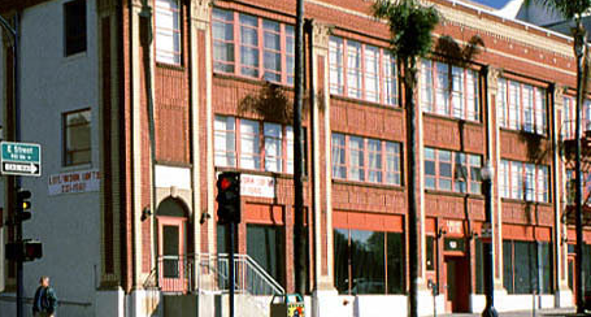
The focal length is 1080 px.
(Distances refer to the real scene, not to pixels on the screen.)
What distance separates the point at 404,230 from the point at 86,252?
1418cm

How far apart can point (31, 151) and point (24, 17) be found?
25.4 ft

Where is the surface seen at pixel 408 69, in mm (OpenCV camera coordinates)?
(3885, -3078, 37950)

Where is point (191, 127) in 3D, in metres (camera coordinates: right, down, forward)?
(-3.13, -0.92, 32.26)

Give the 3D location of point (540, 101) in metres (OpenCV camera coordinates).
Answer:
(11.05, -2.54, 50.08)

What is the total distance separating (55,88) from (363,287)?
519 inches

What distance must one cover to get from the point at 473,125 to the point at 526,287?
8238mm

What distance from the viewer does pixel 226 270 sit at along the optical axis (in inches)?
1285

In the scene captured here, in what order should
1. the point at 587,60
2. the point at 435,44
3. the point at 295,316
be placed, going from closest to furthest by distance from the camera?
the point at 295,316, the point at 435,44, the point at 587,60

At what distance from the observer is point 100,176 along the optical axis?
1211 inches

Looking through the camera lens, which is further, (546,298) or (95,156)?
(546,298)

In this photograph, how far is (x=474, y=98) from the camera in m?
45.6

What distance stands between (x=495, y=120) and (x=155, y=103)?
19367mm

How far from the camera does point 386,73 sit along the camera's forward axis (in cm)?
4095

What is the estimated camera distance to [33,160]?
2773 cm

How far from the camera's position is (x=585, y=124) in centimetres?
5323

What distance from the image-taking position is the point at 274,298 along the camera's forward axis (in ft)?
101

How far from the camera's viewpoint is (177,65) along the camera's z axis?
1266 inches

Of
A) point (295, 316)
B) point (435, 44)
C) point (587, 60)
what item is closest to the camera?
point (295, 316)

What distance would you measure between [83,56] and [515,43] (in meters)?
22.8

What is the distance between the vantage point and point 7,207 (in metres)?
33.6

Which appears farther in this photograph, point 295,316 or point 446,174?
point 446,174

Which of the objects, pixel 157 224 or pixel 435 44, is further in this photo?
pixel 435 44
